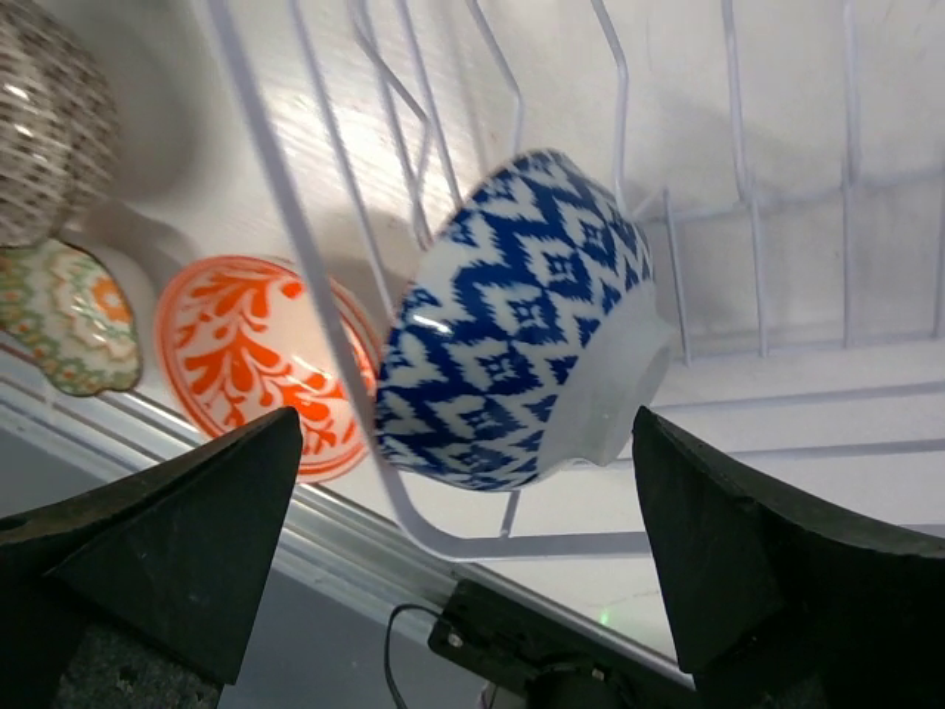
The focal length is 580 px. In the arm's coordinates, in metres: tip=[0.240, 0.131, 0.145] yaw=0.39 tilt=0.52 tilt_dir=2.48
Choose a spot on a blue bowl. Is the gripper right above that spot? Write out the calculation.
Blue bowl: pixel (517, 325)
Spot straight below the gripper: (466, 418)
Offset right in the image ≈ 0.012 m
Offset up in the image ≈ 0.024 m
Image right, in the arm's axes = (cos(yaw), sin(yaw)) = (cos(0.39), sin(0.39)) = (0.925, 0.380)
Image up, in the arm's axes = (-sin(yaw), cos(yaw)) = (-0.380, 0.925)
Move = offset right * image right + offset up * image up = 0.012 * (0.925, 0.380) + 0.024 * (-0.380, 0.925) = (0.002, 0.027) m
Goal = tip + move = (0.240, 0.131) + (0.002, 0.027) = (0.242, 0.158) m
Distance to move = sqrt(0.002^2 + 0.027^2) = 0.027 m
Lined up (within 0.02 m)? 0.027 >= 0.02, so no
